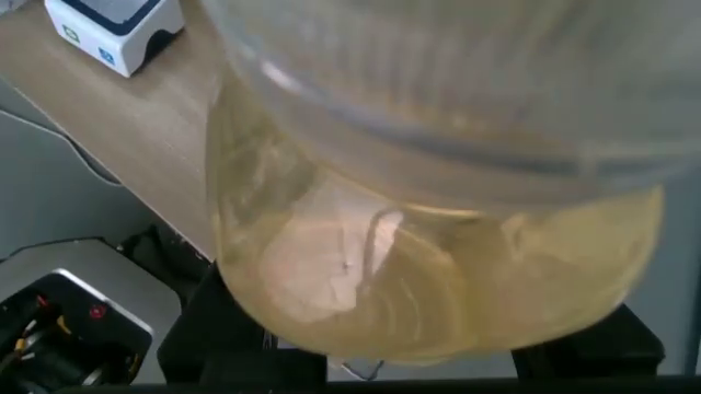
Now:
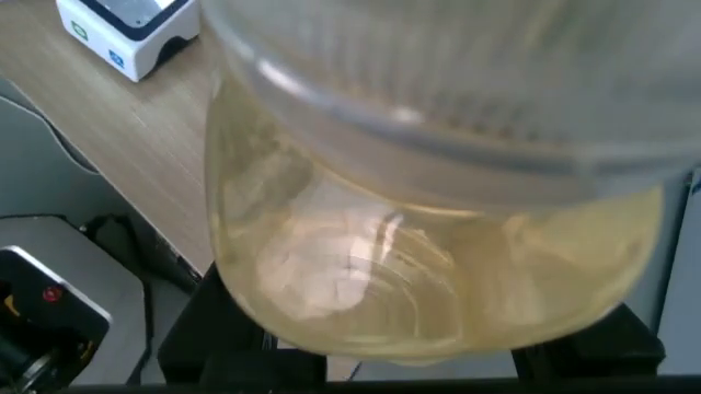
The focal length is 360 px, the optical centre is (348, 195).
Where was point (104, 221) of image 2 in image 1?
[139, 239]
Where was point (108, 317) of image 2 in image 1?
[150, 330]
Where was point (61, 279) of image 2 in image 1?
[105, 297]
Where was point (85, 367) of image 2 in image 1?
[133, 379]
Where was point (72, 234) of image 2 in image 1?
[112, 255]
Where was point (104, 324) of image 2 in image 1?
[147, 337]
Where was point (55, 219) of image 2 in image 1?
[94, 241]
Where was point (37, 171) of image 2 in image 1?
[76, 199]
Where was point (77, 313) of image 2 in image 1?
[121, 328]
